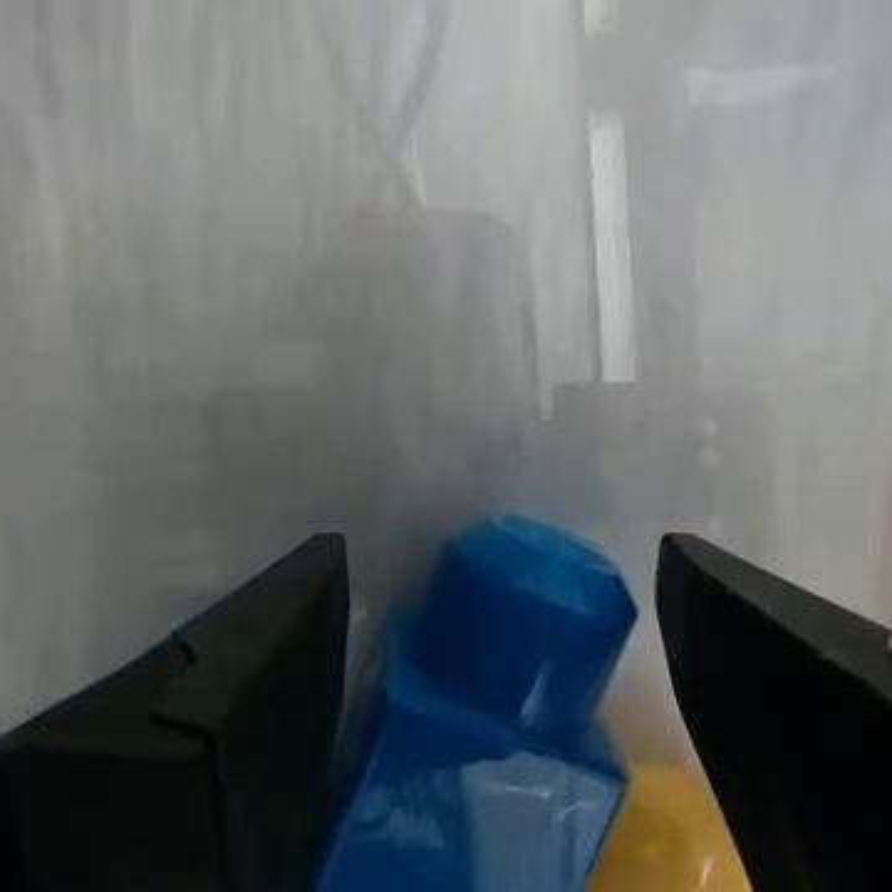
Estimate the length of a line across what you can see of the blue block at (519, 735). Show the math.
Actual span ≈ 3.1 cm
Opposite edges: (383, 692), (624, 769)
Span in pixels = √((624 − 383)² + (769 − 692)²) = 253 px
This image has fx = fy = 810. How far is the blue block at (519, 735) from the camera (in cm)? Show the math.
Distance = focal length × actual span ÷ span in pixels = 810 × 3.1 ÷ 253 = 9.9 cm
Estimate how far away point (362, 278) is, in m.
0.117
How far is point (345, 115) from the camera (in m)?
0.113
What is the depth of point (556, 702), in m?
0.099
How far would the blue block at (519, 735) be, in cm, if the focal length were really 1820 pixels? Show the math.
Distance = focal length × actual span ÷ span in pixels = 1820 × 3.1 ÷ 253 = 22.3 cm
